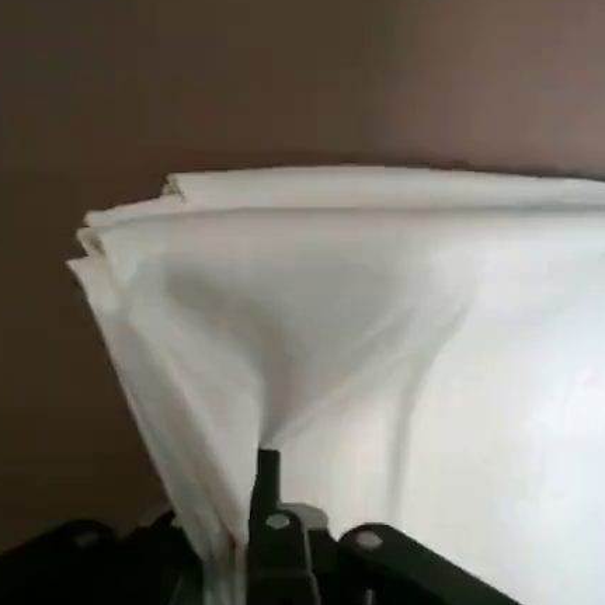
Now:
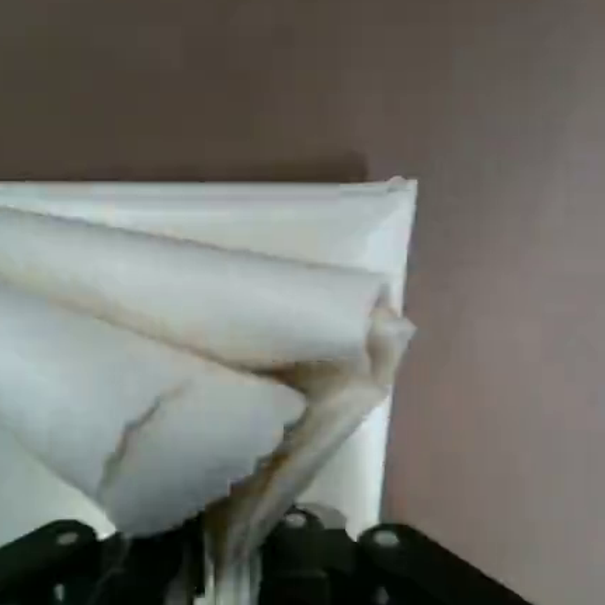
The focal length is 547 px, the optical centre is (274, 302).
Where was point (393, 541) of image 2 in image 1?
on the gripper
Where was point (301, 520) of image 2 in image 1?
on the gripper
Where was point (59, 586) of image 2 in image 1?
on the gripper
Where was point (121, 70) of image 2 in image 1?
[371, 10]
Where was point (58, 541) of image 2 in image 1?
on the gripper
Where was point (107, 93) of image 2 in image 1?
[355, 37]
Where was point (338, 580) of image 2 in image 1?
on the gripper
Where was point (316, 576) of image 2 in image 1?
on the gripper
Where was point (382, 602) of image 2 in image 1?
on the gripper
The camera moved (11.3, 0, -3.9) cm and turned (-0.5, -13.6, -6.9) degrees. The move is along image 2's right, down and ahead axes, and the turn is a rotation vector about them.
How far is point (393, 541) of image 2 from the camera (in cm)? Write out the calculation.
Same point in image 1: it moves with the camera, so can't triangulate
Estimated depth ≈ 10.2 cm
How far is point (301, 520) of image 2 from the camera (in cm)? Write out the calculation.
Same point in image 1: it moves with the camera, so can't triangulate
Estimated depth ≈ 11.0 cm
